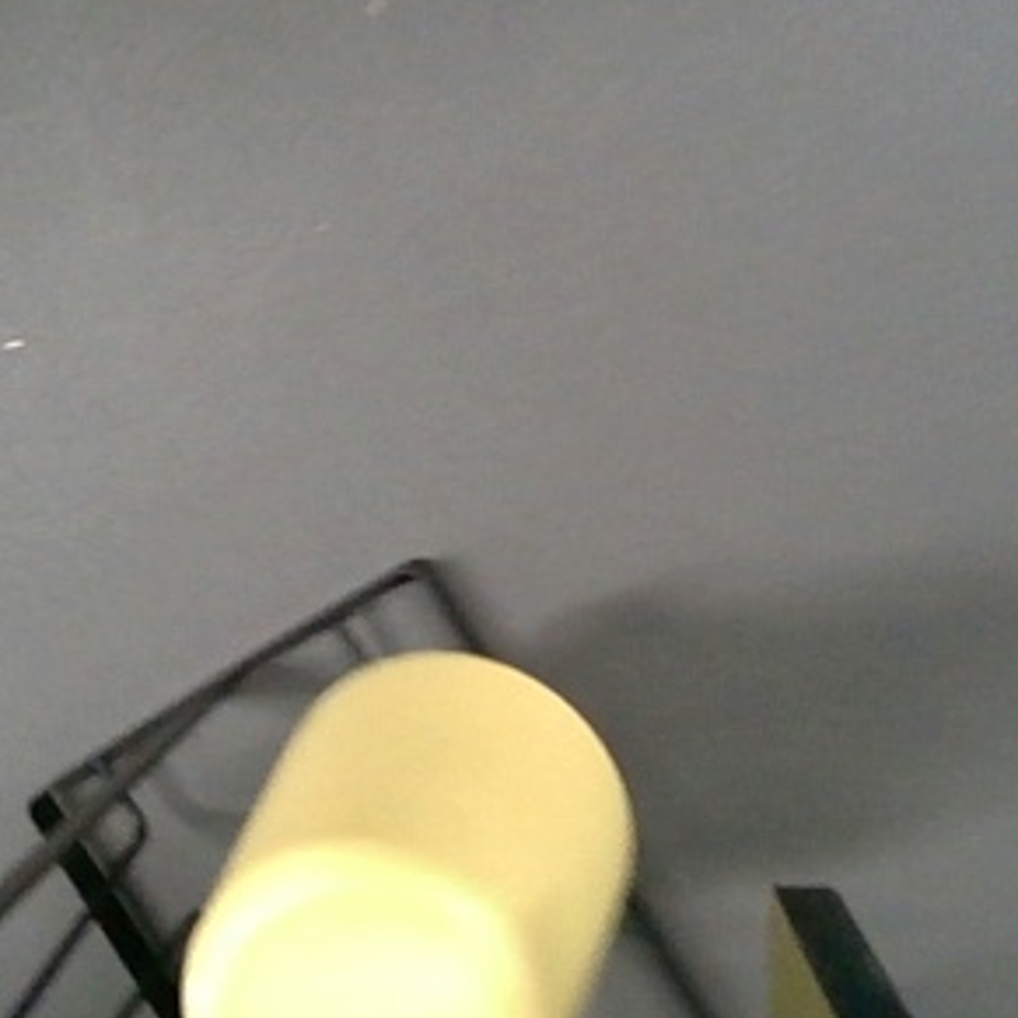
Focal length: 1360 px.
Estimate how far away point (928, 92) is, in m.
0.316
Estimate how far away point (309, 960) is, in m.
0.204
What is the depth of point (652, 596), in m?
0.344
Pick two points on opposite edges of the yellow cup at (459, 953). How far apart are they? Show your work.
Real size ≈ 6.2 cm
Endpoints: (240, 844), (581, 1014)
Size in the image = √((581 − 240)² + (1014 − 844)²) = 381 px
